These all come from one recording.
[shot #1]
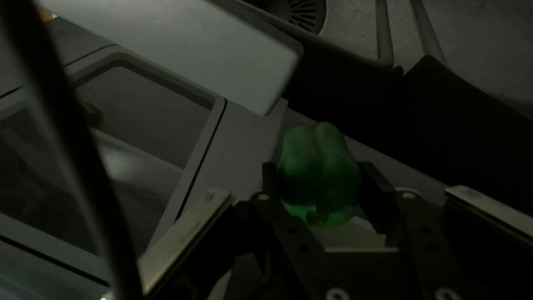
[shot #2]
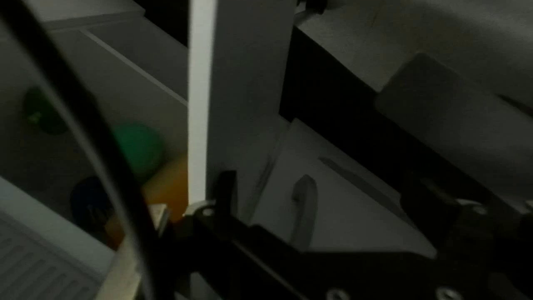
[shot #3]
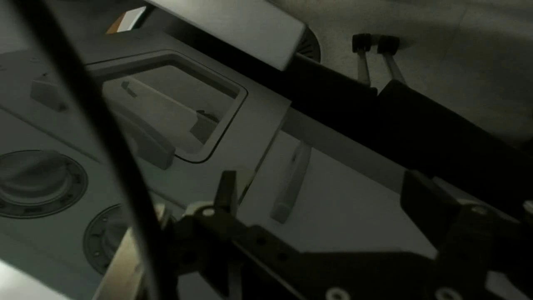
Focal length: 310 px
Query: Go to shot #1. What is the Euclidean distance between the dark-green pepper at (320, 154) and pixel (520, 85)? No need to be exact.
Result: 89 cm
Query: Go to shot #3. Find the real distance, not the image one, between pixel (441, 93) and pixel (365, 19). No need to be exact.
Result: 31 cm
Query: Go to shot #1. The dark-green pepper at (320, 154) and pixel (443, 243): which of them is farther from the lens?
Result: the dark-green pepper at (320, 154)
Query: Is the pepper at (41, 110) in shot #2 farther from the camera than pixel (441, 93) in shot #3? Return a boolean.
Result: false
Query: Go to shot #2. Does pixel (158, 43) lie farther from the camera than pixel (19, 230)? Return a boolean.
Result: true
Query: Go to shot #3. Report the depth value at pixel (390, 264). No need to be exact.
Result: 9 cm
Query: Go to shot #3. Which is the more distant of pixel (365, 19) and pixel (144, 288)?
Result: pixel (365, 19)
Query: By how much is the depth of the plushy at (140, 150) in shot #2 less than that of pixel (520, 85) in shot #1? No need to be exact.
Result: 46 cm
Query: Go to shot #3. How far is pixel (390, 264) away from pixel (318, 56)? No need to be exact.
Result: 93 cm
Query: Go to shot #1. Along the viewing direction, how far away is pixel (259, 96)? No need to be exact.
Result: 22 cm
